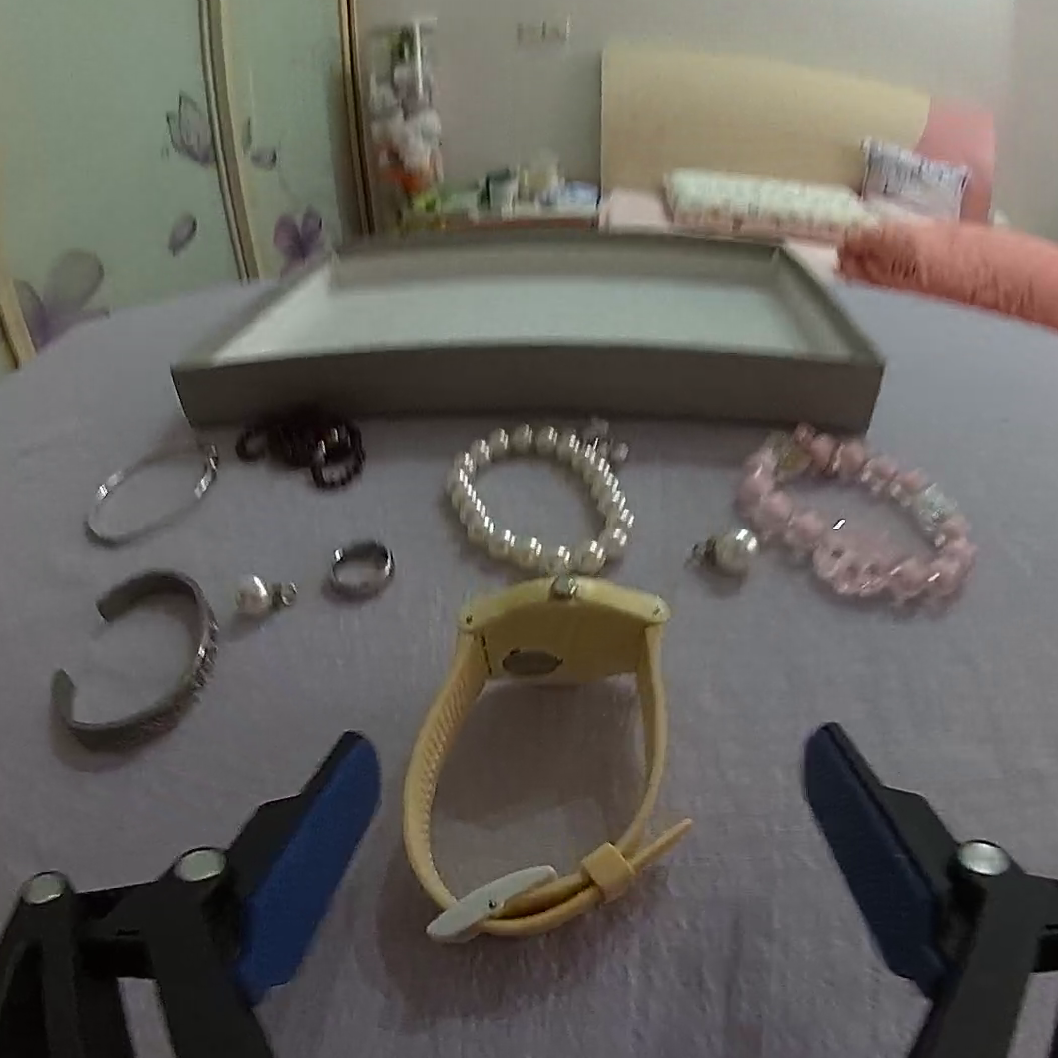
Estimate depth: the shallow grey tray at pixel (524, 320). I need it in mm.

333

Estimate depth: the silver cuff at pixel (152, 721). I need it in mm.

143

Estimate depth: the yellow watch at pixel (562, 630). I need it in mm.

136

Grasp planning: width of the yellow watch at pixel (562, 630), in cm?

5.4

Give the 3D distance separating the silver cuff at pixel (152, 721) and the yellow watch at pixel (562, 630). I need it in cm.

12.6

